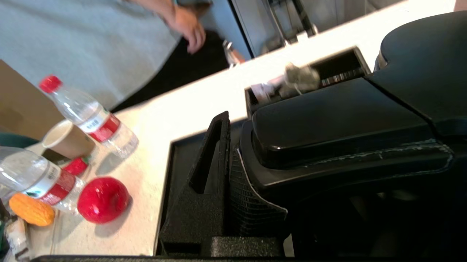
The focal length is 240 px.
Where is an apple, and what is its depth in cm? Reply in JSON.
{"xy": [103, 199], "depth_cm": 38.9}
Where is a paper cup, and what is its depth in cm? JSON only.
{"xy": [65, 140], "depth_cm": 52.1}
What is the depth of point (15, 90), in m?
2.027
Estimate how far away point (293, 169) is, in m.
0.067
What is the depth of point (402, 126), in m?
0.060
